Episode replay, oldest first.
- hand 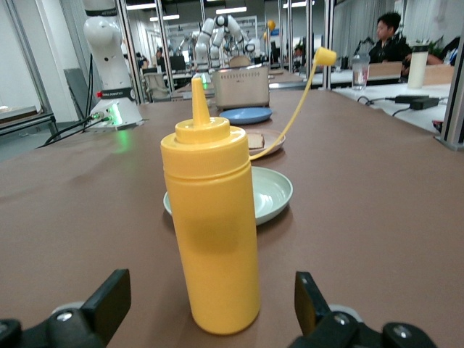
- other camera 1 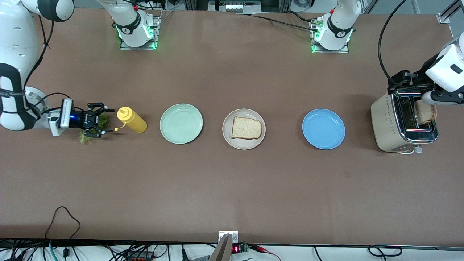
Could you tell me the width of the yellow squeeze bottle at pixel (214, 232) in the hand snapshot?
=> ~58 millimetres.
